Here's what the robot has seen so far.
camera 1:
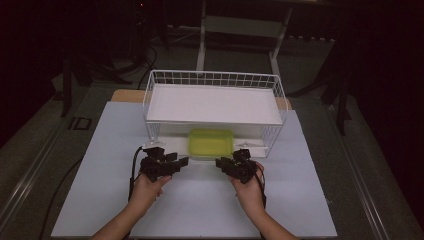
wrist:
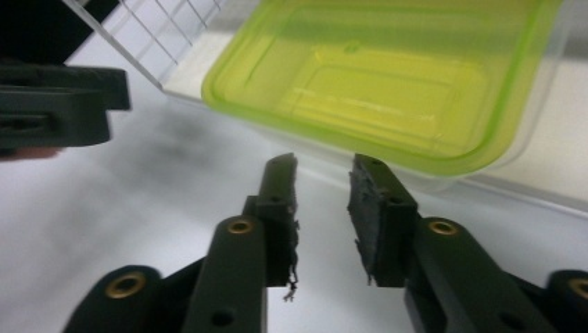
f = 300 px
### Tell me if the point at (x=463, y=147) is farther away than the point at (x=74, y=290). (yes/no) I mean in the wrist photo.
no

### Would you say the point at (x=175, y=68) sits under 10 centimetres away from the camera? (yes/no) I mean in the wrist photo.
no

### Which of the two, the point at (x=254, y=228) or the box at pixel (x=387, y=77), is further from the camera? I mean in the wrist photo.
The box at pixel (x=387, y=77) is the more distant one.

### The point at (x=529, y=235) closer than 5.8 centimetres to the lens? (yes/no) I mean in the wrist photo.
no

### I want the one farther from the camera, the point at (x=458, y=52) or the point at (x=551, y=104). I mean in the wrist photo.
Looks like the point at (x=458, y=52).

